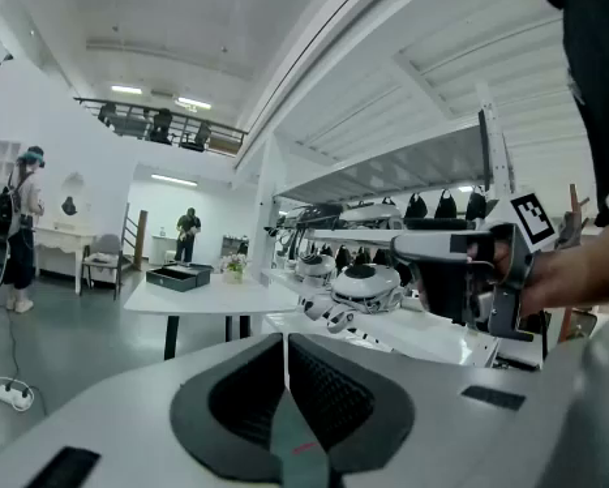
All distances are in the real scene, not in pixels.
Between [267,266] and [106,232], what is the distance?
91.88 inches

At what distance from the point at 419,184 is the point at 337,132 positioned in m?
1.624

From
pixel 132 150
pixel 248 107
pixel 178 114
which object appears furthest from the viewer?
pixel 248 107

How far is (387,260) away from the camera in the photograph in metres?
1.480

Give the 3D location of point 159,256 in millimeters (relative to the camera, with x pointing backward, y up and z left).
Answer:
(-4297, -346, 3700)

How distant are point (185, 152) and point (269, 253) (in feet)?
11.193

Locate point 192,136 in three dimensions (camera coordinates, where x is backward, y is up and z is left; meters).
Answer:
(-3.957, 2.630, 2.691)

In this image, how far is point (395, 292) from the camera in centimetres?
106.9

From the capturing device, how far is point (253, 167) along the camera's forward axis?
11.341 ft

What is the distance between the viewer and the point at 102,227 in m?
1.896

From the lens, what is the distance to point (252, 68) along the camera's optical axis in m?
4.131

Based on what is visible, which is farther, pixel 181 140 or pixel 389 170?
pixel 181 140

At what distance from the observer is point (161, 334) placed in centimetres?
154.5

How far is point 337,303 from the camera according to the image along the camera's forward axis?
1074mm

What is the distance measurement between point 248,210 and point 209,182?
1.401 meters

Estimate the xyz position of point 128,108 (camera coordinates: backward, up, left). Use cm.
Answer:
(-323.8, 345.3, 441.2)

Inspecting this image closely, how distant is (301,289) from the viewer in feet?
4.431

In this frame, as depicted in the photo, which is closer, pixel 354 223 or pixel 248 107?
pixel 354 223

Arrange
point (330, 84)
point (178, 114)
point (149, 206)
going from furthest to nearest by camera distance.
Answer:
point (149, 206), point (178, 114), point (330, 84)

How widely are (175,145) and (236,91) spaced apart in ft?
10.037

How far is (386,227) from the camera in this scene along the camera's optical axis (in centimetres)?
113.0

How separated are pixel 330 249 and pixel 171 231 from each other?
4492 mm

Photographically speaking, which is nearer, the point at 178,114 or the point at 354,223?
the point at 354,223
